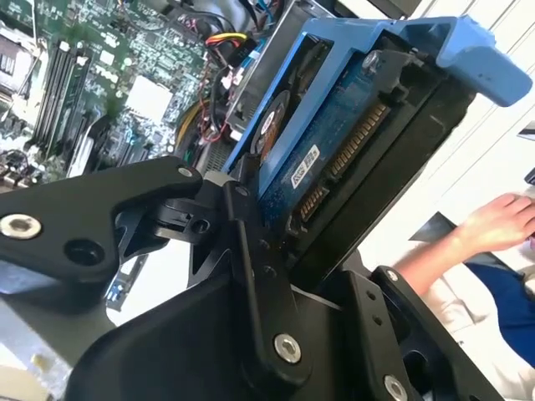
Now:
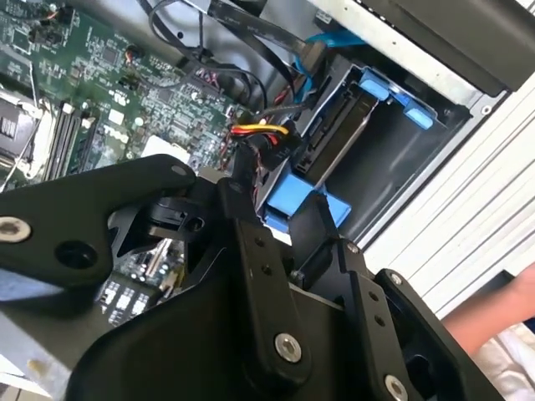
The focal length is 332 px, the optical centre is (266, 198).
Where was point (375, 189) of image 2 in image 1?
hidden
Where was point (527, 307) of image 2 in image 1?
[467, 249]
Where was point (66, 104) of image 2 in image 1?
[63, 42]
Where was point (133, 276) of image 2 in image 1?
hidden
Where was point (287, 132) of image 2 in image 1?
[245, 37]
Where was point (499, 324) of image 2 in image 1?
[444, 266]
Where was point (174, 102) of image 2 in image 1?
[158, 45]
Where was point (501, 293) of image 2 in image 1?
[445, 239]
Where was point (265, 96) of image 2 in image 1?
hidden
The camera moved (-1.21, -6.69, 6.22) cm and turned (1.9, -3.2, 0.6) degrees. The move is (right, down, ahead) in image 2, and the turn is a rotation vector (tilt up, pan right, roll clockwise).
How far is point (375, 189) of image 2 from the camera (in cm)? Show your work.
Match in image 1: hidden, so can't triangulate
Estimated depth: about 23.6 cm
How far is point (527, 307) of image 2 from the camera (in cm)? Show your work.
Match in image 1: (467, 249)
Lens distortion: small
With the camera's turn undone = (467, 249) rotated by (-1.9, 3.2, -0.6) degrees = (495, 260)
Shift in y = 260 - 307 = -47 px
Pixels from centre = 260 - 198 = 62 px
Depth = (focal length * move down - pixels from centre * move ahead) / shift = (332 * (-6.69) - 62 * 6.22) / (-47) = (-2221.08 - 385.64) / (-47) = -2606.72 / (-47) = 55.5 cm
